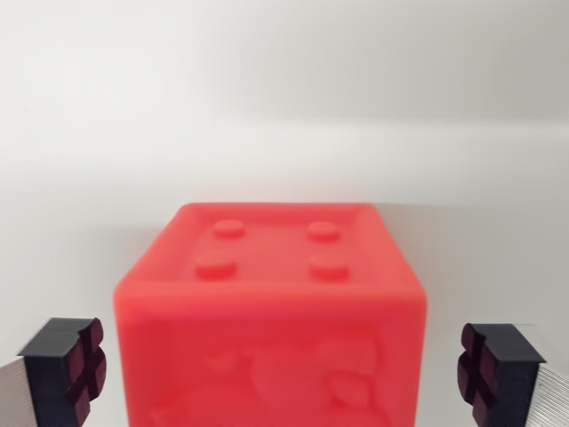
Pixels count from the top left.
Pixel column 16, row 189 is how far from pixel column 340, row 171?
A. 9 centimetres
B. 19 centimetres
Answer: A
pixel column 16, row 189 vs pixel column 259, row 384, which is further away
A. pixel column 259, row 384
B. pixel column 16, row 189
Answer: B
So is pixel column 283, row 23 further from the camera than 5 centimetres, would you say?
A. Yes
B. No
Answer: A
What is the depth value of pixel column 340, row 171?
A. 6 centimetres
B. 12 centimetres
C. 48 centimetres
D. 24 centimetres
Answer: B
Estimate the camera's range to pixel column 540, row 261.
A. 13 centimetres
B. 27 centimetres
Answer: A
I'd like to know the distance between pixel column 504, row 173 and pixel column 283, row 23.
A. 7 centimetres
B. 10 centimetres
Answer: A
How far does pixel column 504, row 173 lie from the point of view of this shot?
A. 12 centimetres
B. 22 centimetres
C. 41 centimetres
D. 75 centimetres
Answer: A
